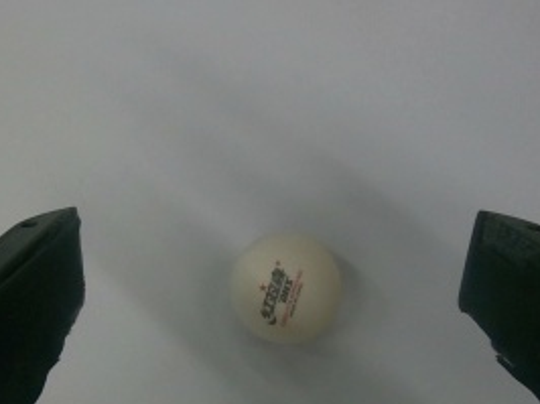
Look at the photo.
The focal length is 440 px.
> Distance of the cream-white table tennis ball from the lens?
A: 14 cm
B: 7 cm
A: 14 cm
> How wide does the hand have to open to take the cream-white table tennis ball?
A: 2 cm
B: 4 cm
B: 4 cm
